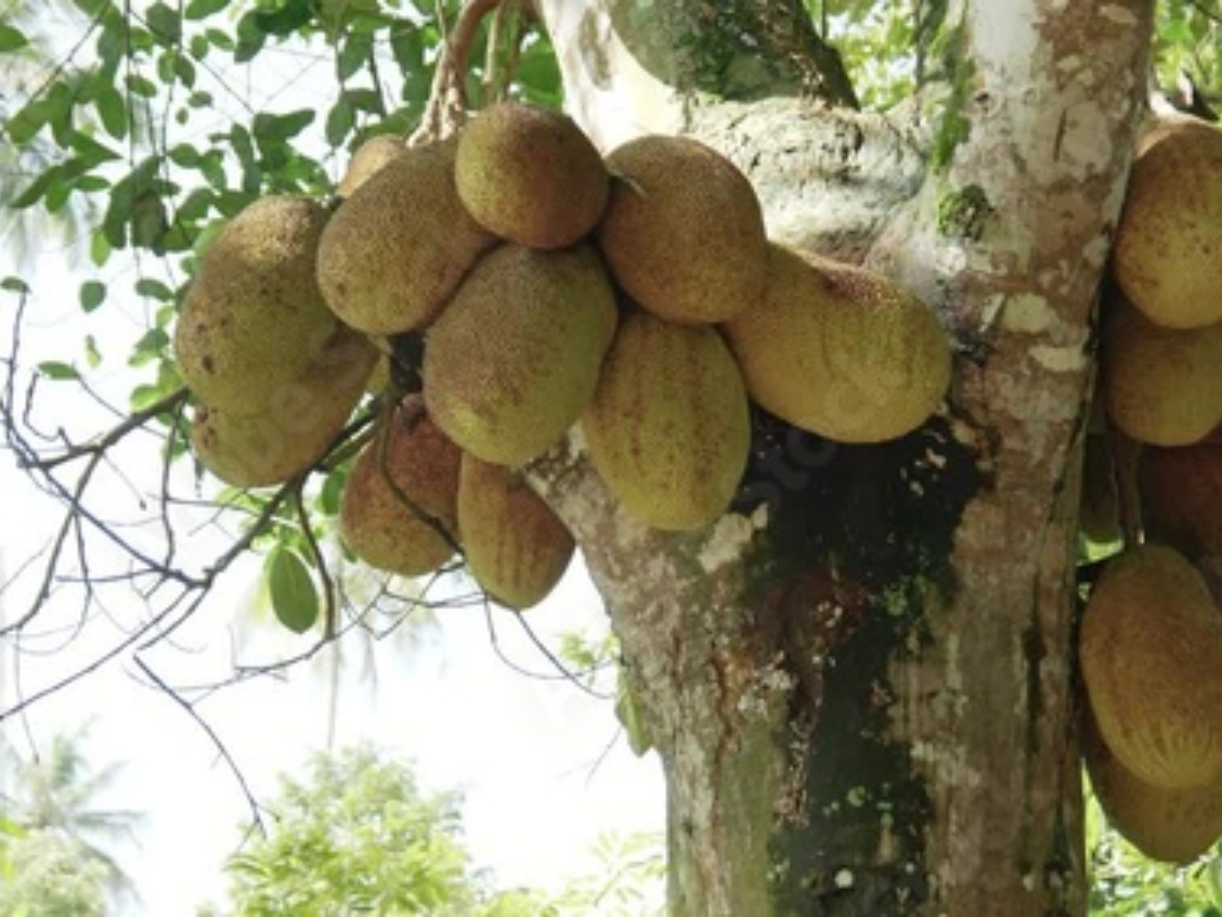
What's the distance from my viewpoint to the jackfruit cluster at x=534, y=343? 4.23 meters.
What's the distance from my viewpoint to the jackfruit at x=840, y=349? 4.29 meters.
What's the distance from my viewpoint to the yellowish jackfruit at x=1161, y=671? 4.55 meters.
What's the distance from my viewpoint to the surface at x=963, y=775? 4.22 meters.
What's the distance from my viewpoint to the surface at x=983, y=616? 4.34 meters.
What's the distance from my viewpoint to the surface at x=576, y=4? 5.26 meters.
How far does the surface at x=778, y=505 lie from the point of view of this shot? 4.38 meters.
